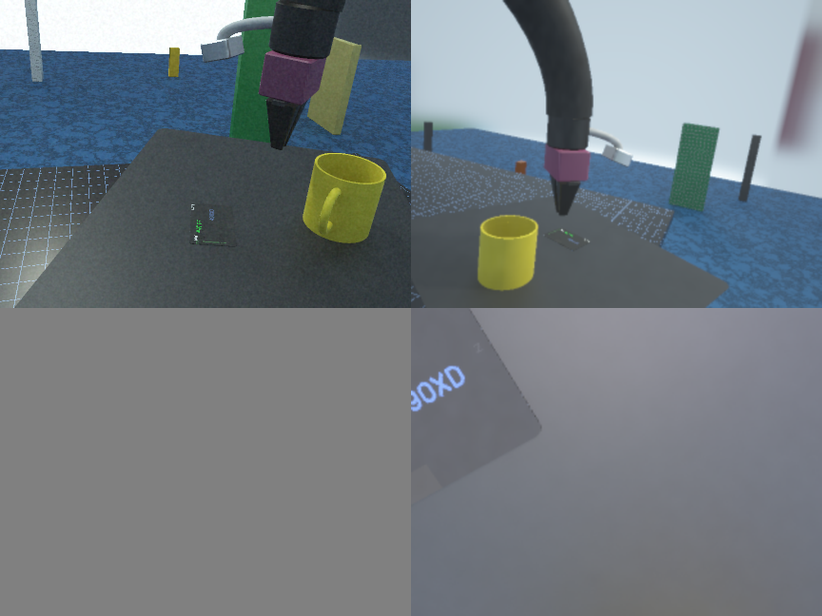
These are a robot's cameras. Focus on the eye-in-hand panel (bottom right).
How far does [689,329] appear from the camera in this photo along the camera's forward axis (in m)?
0.179

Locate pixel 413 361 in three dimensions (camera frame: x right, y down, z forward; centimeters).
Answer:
(-6.0, -3.0, 18.3)

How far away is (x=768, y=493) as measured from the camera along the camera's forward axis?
192 millimetres

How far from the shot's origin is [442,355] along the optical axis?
7.19 inches

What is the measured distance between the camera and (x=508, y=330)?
181 millimetres

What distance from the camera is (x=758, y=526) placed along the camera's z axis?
19.6 centimetres

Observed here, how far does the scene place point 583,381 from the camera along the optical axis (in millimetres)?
184

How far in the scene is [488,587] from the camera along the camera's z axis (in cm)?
20.6

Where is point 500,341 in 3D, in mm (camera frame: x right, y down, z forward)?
(-34, -35, 182)

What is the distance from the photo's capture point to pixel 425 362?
183mm

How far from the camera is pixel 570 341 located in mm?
181
